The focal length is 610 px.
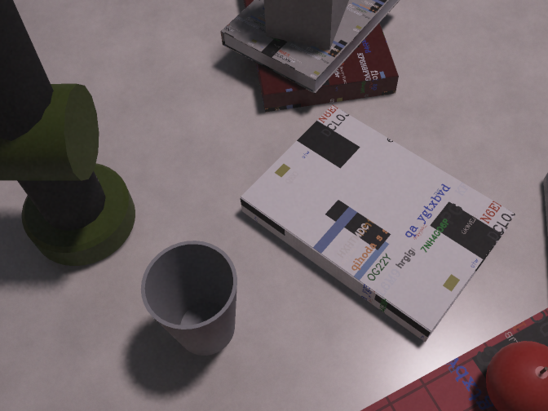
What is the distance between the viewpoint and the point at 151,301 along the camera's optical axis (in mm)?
473

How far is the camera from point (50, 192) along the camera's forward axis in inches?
20.13

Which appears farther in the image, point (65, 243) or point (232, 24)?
point (232, 24)

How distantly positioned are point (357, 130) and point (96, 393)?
0.346 metres

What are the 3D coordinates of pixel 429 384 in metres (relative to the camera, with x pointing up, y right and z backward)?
(-0.150, 0.130, -0.510)

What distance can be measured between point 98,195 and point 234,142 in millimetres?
160

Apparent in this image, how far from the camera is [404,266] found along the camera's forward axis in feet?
1.775

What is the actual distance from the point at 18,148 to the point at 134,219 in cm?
16.5

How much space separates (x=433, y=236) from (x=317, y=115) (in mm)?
195

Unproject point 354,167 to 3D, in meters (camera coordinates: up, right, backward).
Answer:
(0.037, 0.079, -0.598)

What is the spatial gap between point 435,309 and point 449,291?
2.1 cm

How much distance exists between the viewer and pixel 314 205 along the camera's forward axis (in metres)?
0.578

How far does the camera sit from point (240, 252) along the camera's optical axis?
0.585 m

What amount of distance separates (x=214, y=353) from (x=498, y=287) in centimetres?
26.3

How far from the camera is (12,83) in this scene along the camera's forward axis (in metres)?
0.417

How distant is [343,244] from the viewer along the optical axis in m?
0.555

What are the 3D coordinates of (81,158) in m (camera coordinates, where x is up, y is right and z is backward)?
(0.037, -0.150, -0.483)

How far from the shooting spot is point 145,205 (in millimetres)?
616

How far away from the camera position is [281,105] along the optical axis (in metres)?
0.666
